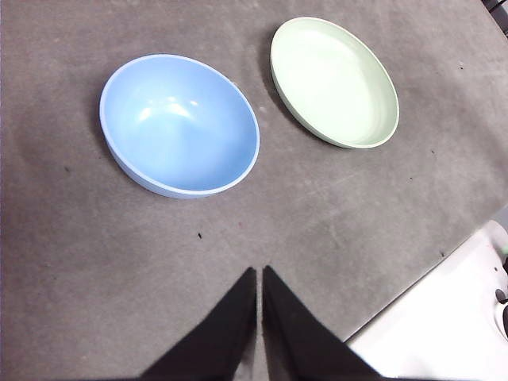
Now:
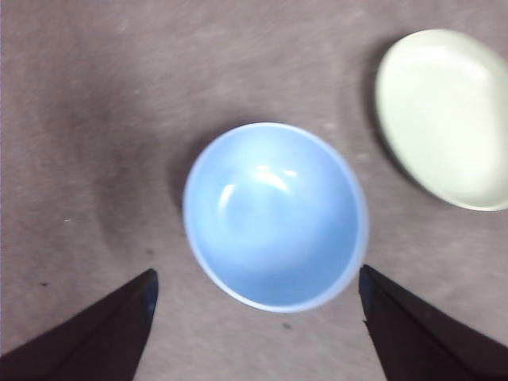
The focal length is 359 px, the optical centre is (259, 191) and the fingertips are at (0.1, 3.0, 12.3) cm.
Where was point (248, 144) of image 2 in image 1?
[157, 73]
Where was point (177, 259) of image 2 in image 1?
[94, 177]
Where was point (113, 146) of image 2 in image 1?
[32, 81]
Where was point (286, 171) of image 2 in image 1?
[192, 102]
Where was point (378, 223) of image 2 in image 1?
[277, 159]
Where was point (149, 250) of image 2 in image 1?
[67, 168]
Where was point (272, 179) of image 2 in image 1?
[180, 110]
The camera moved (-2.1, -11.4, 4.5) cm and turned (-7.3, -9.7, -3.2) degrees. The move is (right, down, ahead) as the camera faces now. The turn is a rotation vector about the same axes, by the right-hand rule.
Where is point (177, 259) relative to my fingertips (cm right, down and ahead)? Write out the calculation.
Same point in image 1: (94, 177)
Lens distortion: small
With the camera's turn undone = (94, 177) rotated by (7.3, 9.7, 3.2) degrees = (163, 126)
Parallax in y = 126 − 259 = -133 px
Pixels from centre = 126 − 191 = -65 px
Depth = (focal length × move down − pixels from centre × move ahead) / parallax = (359 × (-11.4) − (-65) × 4.5) / (-133) = (-4092.6 − (-292.5)) / (-133) = -3800.1 / (-133) = 28.6 cm
Right of the camera = (x − centre x) × depth / focal length = (177 − 259) × 28.6 / 359 = -6.5 cm
Down from the camera = (y − centre y) × depth / focal length = (259 − 191) × 28.6 / 359 = 5.4 cm
From the fingertips = (right, down, depth) − fingertips = (-6.5, 5.4, 28.6) − (0.1, 3.0, 12.3) = (-6.6, 2.4, 16.3) cm
Would the fingertips close on that exact spot? no
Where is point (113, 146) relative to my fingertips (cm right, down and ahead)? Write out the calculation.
Same point in image 1: (32, 81)
Lens distortion: small
With the camera's turn undone = (32, 81) rotated by (7.3, 9.7, 3.2) degrees = (108, 30)
Parallax in y = 30 − 146 = -116 px
Pixels from centre = 30 − 191 = -161 px
Depth = (focal length × move down − pixels from centre × move ahead) / parallax = (359 × (-11.4) − (-161) × 4.5) / (-116) = (-4092.6 − (-724.5)) / (-116) = -3368.1 / (-116) = 29.0 cm
Right of the camera = (x − centre x) × depth / focal length = (113 − 259) × 29.0 / 359 = -11.8 cm
Down from the camera = (y − centre y) × depth / focal length = (146 − 191) × 29.0 / 359 = -3.6 cm
From the fingertips = (right, down, depth) − fingertips = (-11.8, -3.6, 29.0) − (0.1, 3.0, 12.3) = (-11.9, -6.6, 16.7) cm
Would the fingertips close on that exact spot? no
